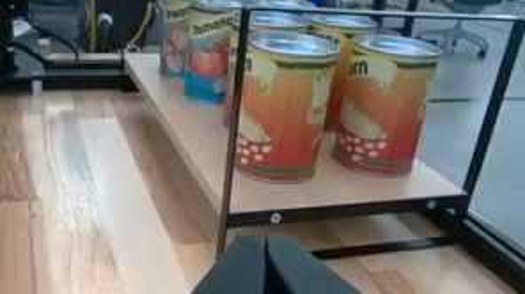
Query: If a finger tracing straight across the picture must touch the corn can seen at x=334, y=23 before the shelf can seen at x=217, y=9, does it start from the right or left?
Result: right
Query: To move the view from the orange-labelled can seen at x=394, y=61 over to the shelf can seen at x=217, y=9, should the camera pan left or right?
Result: left
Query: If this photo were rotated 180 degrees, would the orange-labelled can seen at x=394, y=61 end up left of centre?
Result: yes
